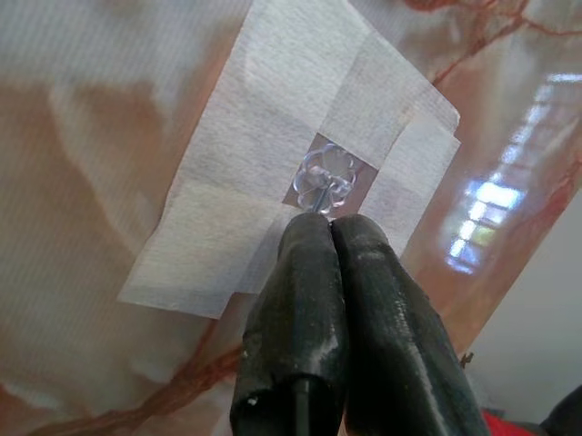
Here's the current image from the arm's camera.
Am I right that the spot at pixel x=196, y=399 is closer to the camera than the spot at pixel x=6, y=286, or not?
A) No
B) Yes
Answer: A) No
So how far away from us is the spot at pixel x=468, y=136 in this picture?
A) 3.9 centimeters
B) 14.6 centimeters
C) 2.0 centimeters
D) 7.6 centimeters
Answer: B) 14.6 centimeters
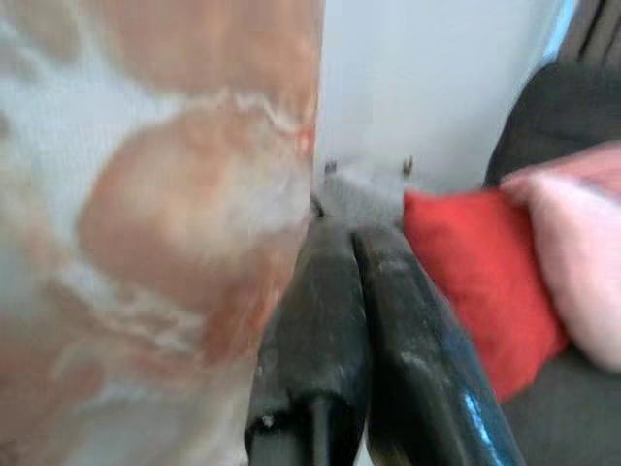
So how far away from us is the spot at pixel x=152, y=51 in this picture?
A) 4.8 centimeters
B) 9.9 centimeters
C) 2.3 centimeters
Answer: B) 9.9 centimeters
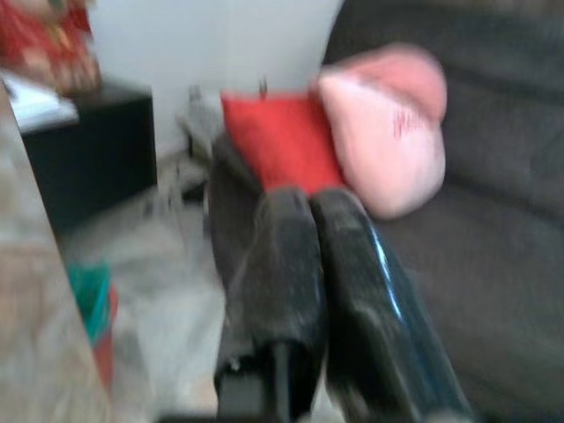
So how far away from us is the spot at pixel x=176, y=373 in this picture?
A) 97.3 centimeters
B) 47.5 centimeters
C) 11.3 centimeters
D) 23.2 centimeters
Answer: A) 97.3 centimeters
